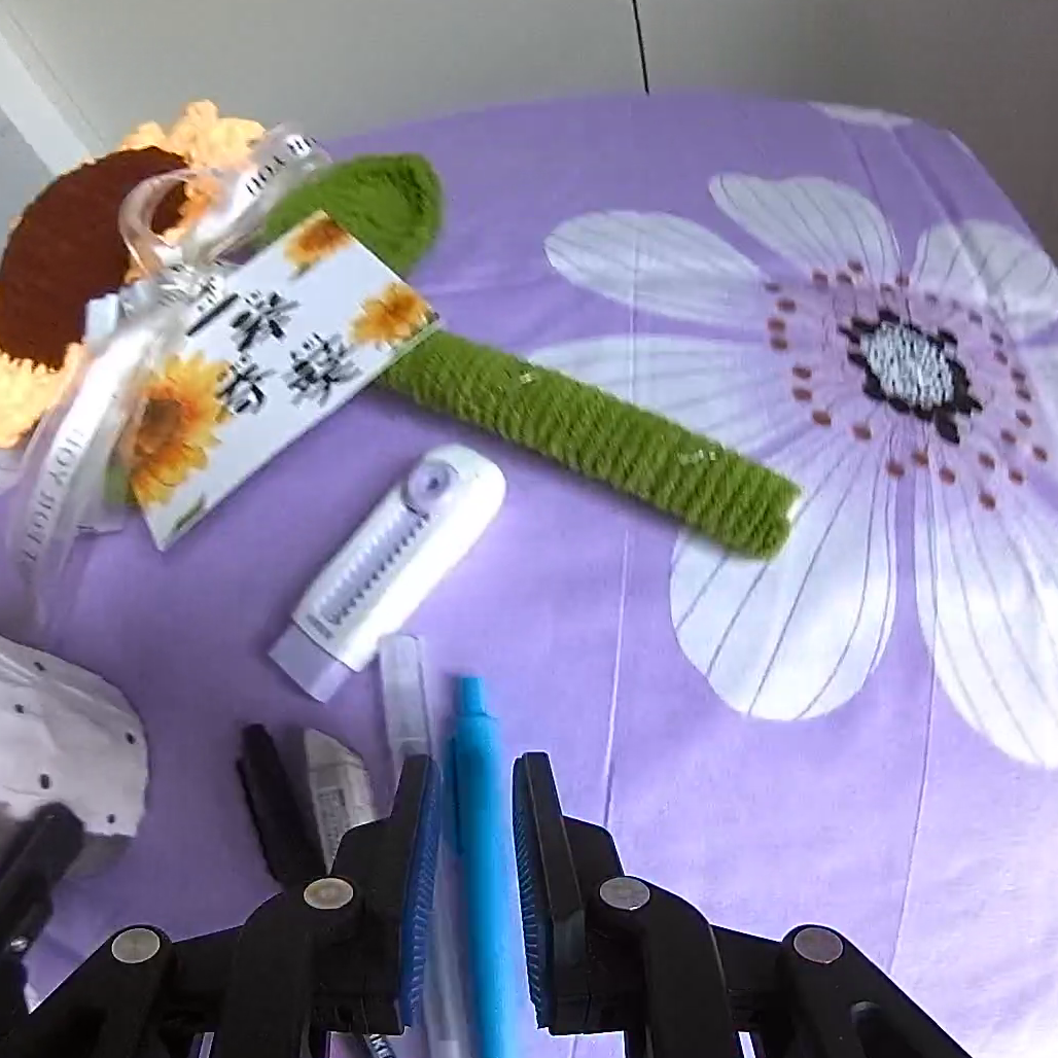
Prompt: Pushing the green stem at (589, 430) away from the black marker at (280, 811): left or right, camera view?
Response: Right

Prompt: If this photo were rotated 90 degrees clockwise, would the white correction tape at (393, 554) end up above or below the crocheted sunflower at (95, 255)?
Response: Below

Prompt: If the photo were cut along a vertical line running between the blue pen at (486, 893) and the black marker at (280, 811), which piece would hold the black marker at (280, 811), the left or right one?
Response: Left

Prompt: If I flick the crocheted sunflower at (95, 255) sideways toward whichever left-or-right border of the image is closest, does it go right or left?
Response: Left

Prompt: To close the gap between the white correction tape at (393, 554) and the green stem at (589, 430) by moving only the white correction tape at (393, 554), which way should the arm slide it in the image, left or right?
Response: Right

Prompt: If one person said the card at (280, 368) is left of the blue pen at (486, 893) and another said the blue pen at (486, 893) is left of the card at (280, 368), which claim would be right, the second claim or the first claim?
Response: The first claim

